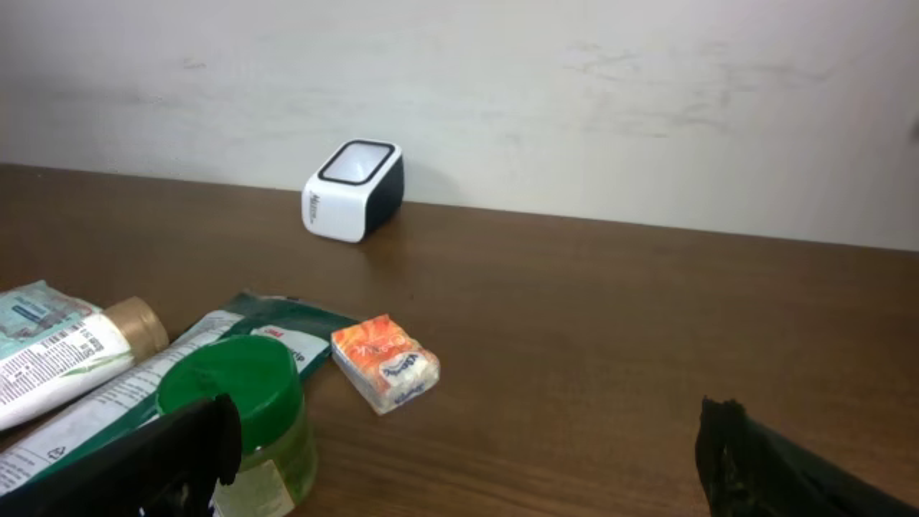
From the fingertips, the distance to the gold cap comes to three hundred fifty millimetres.
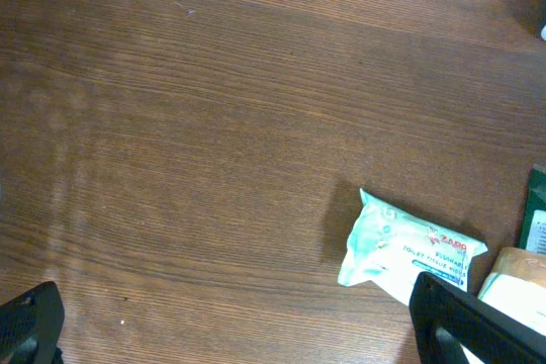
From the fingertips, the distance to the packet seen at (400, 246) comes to two hundred twenty-one millimetres.
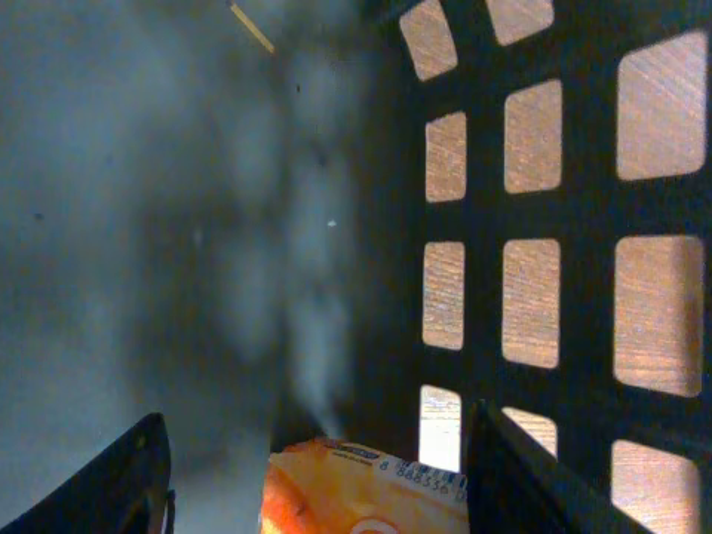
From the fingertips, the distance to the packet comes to fourteen millimetres.
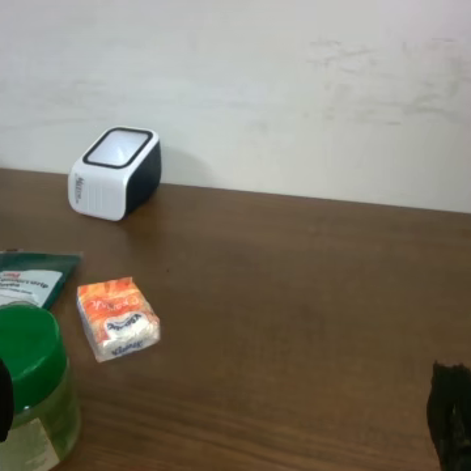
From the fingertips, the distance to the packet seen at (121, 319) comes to two hundred fifty-four millimetres.
